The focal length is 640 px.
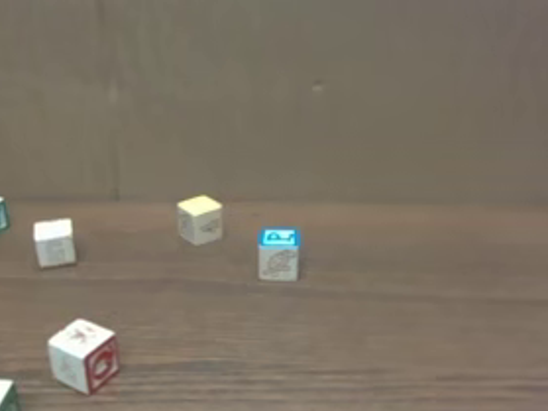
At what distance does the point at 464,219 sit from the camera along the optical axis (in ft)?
1.985

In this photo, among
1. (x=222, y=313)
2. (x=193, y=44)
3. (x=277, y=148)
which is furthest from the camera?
(x=277, y=148)

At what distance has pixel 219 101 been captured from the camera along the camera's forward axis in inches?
23.68

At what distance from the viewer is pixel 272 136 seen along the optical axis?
61.4 cm

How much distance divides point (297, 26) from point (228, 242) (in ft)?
0.654

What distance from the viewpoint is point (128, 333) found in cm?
43.2

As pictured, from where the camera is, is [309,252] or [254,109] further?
[254,109]

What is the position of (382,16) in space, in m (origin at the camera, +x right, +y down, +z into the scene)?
(0.090, -0.162, 0.571)

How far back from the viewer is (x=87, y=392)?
0.370 meters

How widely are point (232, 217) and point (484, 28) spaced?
271 millimetres

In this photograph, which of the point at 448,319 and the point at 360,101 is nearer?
the point at 448,319

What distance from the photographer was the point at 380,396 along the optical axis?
383mm

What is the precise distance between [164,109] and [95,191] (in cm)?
11.7

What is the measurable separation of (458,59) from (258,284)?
10.56 inches

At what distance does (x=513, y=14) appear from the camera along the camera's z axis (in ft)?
1.870

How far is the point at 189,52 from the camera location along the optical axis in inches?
22.95

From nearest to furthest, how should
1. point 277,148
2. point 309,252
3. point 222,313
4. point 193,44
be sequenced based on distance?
point 222,313 < point 309,252 < point 193,44 < point 277,148

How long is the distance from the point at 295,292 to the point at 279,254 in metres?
0.031

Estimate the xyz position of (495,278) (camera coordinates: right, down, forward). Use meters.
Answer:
(0.165, 0.055, 0.510)

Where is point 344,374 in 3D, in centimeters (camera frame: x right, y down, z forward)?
(4.2, 10.4, 39.9)

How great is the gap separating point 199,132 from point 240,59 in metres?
0.080

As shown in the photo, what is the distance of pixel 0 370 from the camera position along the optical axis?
1.275ft
